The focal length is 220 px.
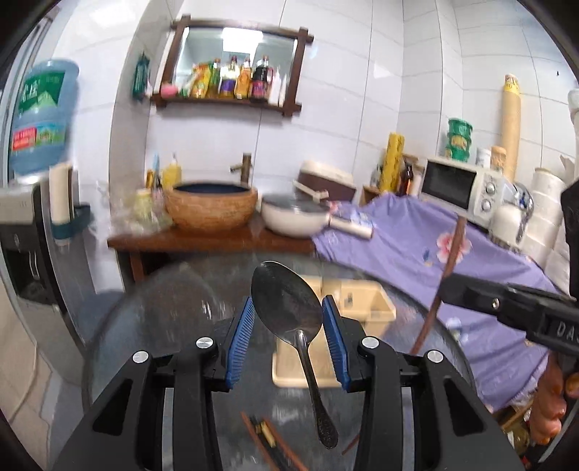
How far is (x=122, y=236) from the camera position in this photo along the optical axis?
646 millimetres

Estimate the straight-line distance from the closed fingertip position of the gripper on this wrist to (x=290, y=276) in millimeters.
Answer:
16

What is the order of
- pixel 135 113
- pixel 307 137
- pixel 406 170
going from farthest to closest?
1. pixel 307 137
2. pixel 406 170
3. pixel 135 113

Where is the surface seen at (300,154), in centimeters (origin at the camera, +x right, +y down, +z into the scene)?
(6.5, -49.5, 115.7)

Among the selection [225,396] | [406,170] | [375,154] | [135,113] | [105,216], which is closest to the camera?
[225,396]

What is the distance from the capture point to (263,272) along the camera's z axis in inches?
5.48

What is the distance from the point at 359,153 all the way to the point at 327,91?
0.431 meters

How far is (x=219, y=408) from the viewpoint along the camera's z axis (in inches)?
9.25

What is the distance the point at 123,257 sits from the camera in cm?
72.6

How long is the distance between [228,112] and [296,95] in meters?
0.377

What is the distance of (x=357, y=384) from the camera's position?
6.4cm

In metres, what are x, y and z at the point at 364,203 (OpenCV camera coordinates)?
(0.482, -0.260, 1.358)

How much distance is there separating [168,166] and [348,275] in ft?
3.138

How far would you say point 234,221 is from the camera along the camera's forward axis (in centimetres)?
80.5

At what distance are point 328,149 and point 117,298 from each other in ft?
4.268

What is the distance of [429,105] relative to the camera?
93.8 cm

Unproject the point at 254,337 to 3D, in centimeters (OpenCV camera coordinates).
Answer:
(-6.4, 17.2, 38.3)

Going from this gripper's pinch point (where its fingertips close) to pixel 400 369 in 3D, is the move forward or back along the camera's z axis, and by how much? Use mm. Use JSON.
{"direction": "back", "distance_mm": 66}

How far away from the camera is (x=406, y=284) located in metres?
0.714

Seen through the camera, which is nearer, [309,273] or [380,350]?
[380,350]

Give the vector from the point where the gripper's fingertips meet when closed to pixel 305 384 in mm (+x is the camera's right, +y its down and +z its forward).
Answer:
(26, 182, 164)

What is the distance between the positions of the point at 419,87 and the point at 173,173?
1534mm

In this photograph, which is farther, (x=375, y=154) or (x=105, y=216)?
(x=375, y=154)

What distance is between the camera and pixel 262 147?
108.5 centimetres

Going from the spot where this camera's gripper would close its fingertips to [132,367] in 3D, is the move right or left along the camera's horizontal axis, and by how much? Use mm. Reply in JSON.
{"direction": "left", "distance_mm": 56}

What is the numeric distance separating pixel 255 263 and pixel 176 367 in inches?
23.08
